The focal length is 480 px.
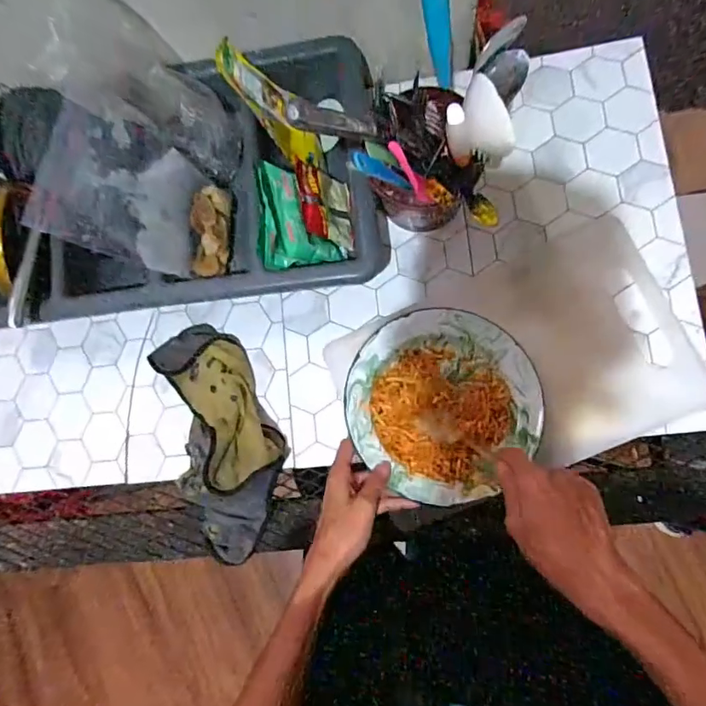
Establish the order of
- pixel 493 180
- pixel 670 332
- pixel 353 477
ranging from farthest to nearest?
pixel 493 180 → pixel 670 332 → pixel 353 477

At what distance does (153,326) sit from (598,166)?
0.61 metres

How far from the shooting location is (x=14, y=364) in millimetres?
679

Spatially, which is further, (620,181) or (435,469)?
(620,181)

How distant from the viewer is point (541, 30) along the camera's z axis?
154.1cm

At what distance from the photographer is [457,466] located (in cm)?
52.3

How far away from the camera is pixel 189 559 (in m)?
0.61

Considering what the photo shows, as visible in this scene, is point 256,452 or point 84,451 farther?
point 84,451

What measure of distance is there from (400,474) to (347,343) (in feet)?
0.60

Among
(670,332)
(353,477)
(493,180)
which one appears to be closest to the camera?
(353,477)

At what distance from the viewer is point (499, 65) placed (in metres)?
0.46

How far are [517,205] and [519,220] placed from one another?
0.02m

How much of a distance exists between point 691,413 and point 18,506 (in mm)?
854

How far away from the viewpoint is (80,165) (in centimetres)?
46.2

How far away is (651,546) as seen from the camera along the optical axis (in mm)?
768

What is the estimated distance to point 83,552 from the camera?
24.88 inches

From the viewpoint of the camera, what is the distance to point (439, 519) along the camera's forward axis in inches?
19.17

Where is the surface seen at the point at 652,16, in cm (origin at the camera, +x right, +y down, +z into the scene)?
(85.3, -95.7, 136.6)

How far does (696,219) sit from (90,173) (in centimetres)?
160.7

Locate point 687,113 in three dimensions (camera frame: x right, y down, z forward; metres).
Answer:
(0.960, -0.686, 1.377)

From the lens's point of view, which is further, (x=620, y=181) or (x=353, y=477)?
(x=620, y=181)

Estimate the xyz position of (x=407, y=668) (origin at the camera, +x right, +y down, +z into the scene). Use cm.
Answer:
(4.7, 27.4, 41.7)

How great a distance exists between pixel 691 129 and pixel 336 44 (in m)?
1.30
